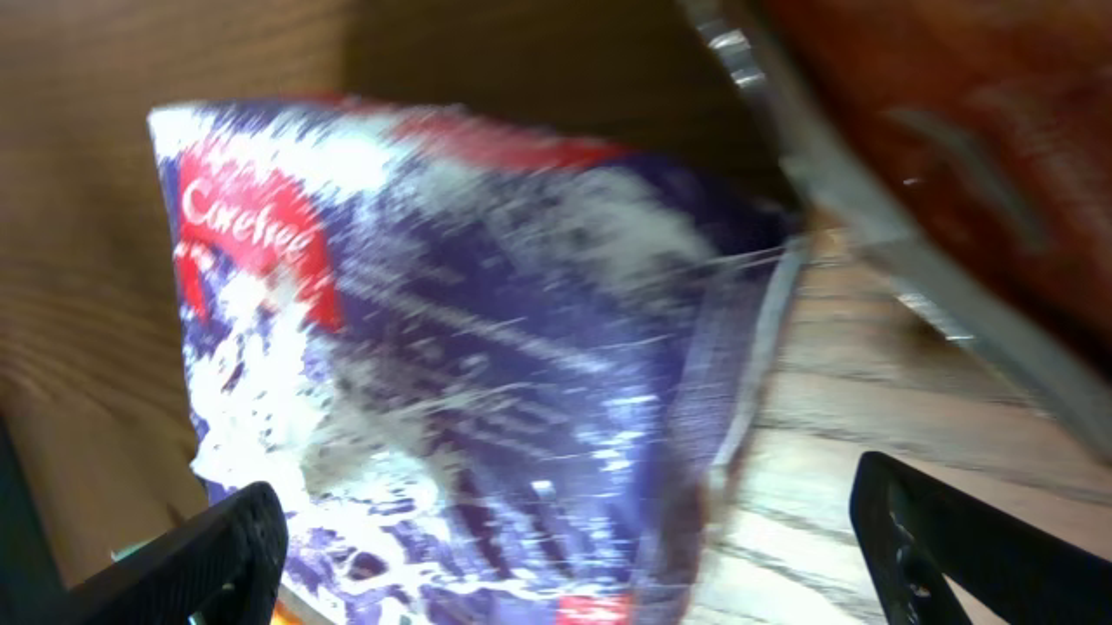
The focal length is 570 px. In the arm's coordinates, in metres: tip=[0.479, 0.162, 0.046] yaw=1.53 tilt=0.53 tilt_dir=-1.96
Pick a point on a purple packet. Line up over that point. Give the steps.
Purple packet: at (483, 294)
Spot straight below the gripper: (566, 498)
Error right in the image ~ -0.012 m
Error up in the image ~ 0.037 m
Image right, in the arm's axes = (cos(yaw), sin(yaw)) = (cos(1.53), sin(1.53)) = (0.041, 0.999)
Image up, in the arm's axes = (-sin(yaw), cos(yaw)) = (-0.999, 0.041)
Move = error right * image right + error up * image up = -0.012 * (0.041, 0.999) + 0.037 * (-0.999, 0.041) = (-0.037, -0.010) m
Target = tip + move = (0.479, 0.162) + (-0.037, -0.010) = (0.442, 0.152) m
Distance to move = sqrt((-0.037)**2 + (-0.010)**2) = 0.038 m
Lined up to begin with (within 0.02 m)? 0.038 >= 0.02, so no
